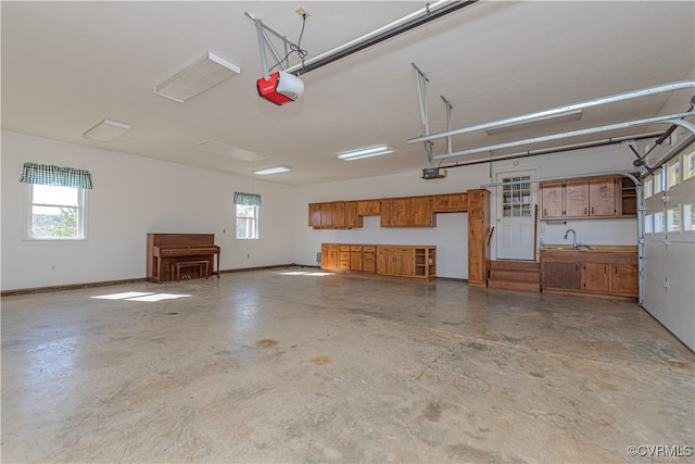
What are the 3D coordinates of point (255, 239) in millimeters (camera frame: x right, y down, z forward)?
(-2977, 247, 10172)

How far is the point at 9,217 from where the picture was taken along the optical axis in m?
5.80

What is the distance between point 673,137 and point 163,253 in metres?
9.05

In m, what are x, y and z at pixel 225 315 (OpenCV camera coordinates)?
(-1.76, 1.20, 4.51)

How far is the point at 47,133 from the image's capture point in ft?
19.1

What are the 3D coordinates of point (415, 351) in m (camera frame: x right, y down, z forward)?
(0.69, 1.21, 3.17)

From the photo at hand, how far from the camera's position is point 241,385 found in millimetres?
2457

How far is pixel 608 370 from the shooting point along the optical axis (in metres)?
2.74

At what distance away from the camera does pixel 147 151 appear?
7.05 m

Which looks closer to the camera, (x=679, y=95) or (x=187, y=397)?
(x=187, y=397)

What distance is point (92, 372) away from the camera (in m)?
2.66

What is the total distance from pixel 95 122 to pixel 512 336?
6.98m

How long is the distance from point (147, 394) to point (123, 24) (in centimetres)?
309

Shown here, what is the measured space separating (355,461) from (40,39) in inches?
174

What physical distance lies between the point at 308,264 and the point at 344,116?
7081 millimetres

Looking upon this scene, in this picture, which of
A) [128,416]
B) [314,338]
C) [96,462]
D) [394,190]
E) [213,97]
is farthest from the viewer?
[394,190]

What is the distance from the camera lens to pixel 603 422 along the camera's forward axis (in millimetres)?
1993

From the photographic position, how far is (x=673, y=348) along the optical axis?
10.7 ft

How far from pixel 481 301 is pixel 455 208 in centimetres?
285

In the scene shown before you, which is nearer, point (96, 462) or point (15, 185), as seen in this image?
point (96, 462)

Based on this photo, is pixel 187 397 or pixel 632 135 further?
pixel 632 135

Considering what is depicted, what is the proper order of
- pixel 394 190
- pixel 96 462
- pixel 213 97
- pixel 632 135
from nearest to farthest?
pixel 96 462 < pixel 213 97 < pixel 632 135 < pixel 394 190

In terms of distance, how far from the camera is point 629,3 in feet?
8.22
